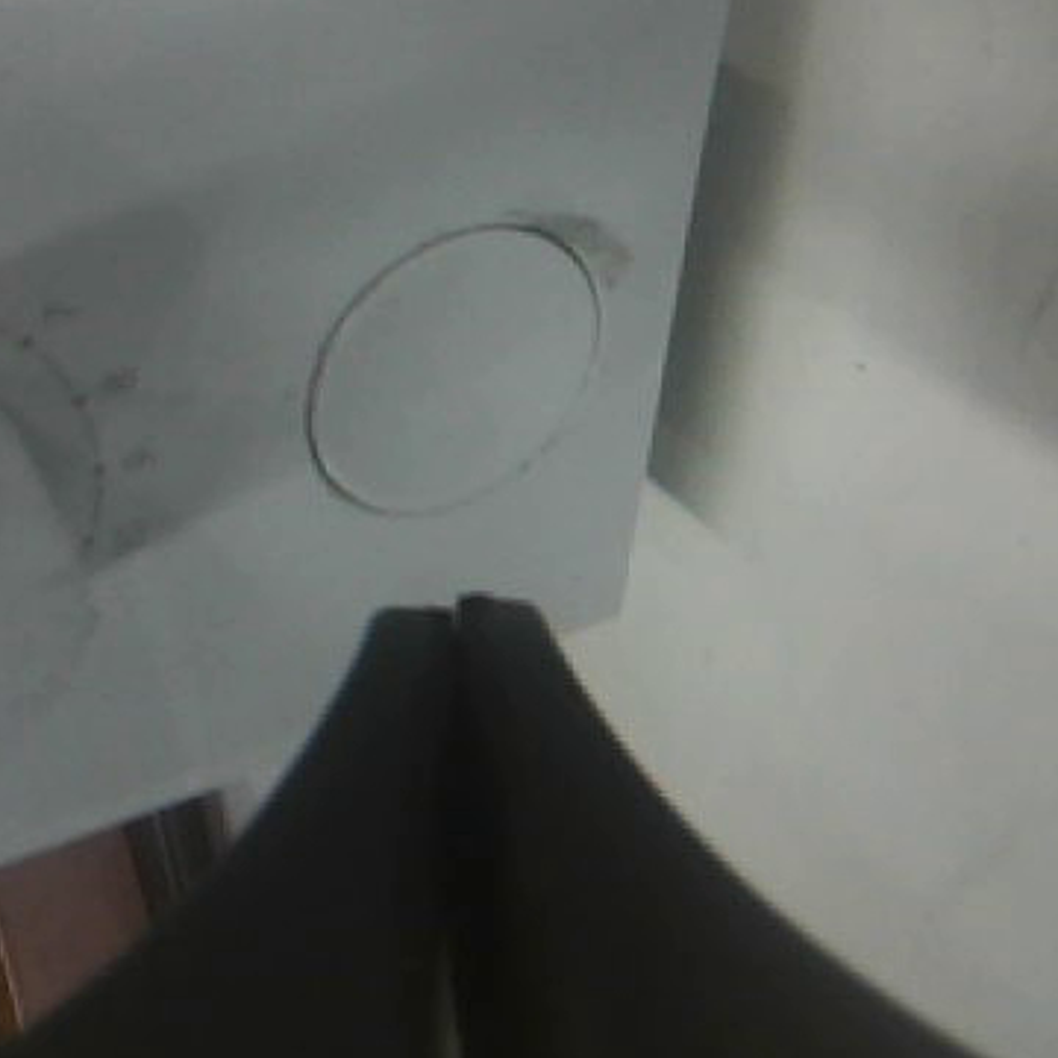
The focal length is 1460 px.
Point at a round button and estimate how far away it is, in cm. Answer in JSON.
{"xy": [456, 360], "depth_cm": 14.9}
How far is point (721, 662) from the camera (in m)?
0.197
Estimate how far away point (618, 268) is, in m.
0.155
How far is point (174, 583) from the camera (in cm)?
14.6
